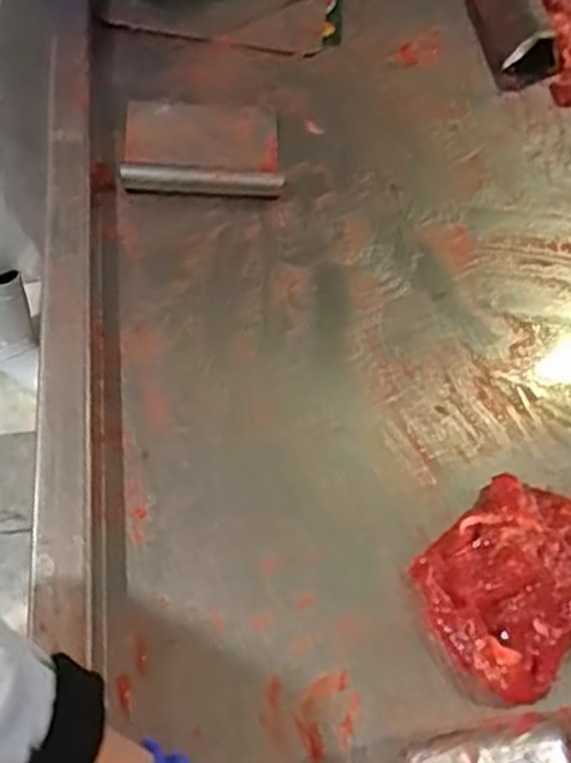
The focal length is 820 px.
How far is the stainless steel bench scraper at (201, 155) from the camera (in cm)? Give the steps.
Endpoints: (118, 170), (285, 177)
True size ~ 16.1 cm
Size in the image = sqrt((285 - 118)**2 + (177 - 170)**2) = 167 px
Depth = focal length * true size / size in the image = 820 * 16.1 / 167 = 79.1 cm
